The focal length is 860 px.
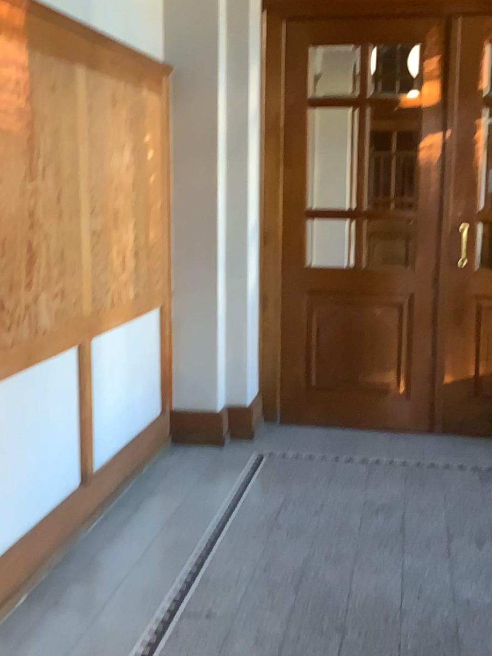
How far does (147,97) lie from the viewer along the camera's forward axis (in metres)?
4.66

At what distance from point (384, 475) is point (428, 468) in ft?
0.98

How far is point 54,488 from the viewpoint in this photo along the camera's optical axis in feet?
12.1

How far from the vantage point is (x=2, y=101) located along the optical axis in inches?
118

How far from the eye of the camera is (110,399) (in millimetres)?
4343

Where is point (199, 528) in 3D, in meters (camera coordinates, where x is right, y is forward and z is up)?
(-0.22, 4.02, -0.93)

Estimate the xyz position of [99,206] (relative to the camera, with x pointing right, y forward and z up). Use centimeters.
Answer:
(-68, 399, 56)

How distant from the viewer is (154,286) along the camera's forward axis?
4951 mm

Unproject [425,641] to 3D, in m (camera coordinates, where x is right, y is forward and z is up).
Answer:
(0.63, 3.01, -1.10)

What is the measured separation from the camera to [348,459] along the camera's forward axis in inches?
197

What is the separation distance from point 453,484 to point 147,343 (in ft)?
6.07

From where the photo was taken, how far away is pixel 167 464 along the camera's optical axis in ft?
16.3

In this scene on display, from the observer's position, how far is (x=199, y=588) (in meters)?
3.41

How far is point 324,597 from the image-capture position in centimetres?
335
